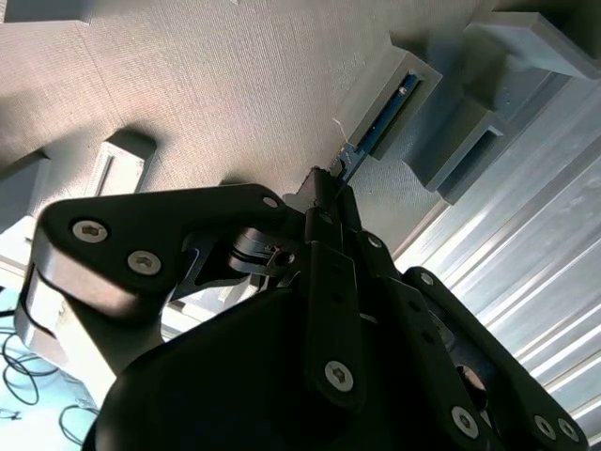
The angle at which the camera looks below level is 58°.
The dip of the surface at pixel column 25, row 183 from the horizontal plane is 86°.
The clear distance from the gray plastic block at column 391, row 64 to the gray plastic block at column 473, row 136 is 0.8 in.
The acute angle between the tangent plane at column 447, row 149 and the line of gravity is 1°.
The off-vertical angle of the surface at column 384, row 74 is 1°.
